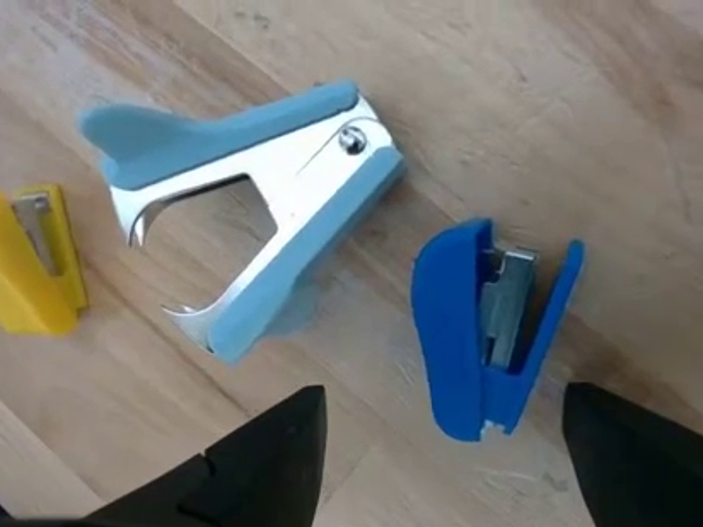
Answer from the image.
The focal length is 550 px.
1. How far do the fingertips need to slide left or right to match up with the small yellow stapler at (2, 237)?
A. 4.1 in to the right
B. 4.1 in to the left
B. 4.1 in to the left
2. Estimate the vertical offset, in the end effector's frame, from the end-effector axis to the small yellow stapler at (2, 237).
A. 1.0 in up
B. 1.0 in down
A. 1.0 in up
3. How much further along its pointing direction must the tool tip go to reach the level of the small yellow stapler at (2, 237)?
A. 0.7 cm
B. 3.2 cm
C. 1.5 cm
B. 3.2 cm
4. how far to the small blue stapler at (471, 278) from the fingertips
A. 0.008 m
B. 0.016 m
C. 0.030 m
C. 0.030 m
